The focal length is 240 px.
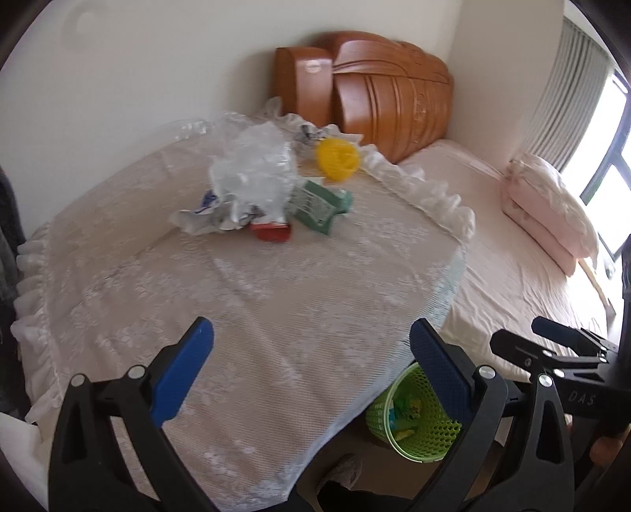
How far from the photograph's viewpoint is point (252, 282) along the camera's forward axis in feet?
0.854

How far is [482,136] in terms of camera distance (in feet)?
4.160

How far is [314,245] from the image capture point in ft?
0.989

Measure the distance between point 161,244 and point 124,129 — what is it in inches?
12.76

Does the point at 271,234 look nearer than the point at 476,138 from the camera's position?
Yes

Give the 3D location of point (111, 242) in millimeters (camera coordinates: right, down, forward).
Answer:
(-292, -20, 267)

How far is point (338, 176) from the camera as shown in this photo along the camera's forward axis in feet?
1.221

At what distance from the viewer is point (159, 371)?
2.63 inches

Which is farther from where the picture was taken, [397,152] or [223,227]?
[397,152]

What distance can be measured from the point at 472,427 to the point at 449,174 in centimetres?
135.1

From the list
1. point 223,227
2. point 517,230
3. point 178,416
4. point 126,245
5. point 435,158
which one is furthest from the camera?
point 435,158

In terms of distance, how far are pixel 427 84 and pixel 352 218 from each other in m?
1.129

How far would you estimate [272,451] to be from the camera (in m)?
0.157

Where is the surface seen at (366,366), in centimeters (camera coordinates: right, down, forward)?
(5.4, 10.8, 21.6)

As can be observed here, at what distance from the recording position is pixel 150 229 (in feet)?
0.951

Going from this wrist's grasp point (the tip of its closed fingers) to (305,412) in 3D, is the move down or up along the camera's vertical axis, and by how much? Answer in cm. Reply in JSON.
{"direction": "down", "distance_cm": 10.5}

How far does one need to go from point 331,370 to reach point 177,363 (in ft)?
0.548

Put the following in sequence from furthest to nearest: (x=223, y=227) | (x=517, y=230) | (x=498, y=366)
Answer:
(x=517, y=230) > (x=498, y=366) > (x=223, y=227)

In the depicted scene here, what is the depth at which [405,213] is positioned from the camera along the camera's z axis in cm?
36.0

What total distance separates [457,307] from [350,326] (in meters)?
0.556

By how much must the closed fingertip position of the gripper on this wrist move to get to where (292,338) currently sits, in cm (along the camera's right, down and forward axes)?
(-1.7, 4.6, 9.7)

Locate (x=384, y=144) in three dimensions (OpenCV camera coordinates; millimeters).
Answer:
(283, -430, 836)

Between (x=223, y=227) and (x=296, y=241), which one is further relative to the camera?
(x=296, y=241)

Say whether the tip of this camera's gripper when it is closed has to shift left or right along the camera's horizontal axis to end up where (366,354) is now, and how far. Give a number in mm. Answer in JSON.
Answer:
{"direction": "right", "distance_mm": 55}

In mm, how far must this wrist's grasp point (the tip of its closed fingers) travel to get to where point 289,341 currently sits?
108

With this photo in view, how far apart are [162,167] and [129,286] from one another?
26.7 centimetres

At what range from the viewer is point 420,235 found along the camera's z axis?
333mm
